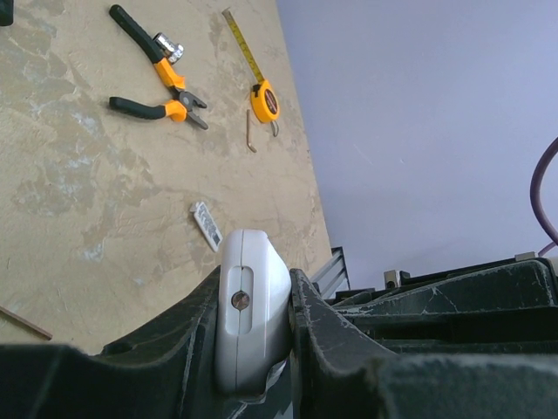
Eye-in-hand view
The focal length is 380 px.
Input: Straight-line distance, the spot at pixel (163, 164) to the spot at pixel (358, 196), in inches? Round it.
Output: 20 inches.
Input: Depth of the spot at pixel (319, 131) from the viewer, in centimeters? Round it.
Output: 81 centimeters.
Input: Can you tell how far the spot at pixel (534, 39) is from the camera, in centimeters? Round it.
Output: 64 centimeters.
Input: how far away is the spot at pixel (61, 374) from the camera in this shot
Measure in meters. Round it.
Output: 0.04 meters.
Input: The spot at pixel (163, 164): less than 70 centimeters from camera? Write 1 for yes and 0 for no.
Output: 1
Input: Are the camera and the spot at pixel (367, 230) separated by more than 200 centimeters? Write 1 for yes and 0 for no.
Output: 0
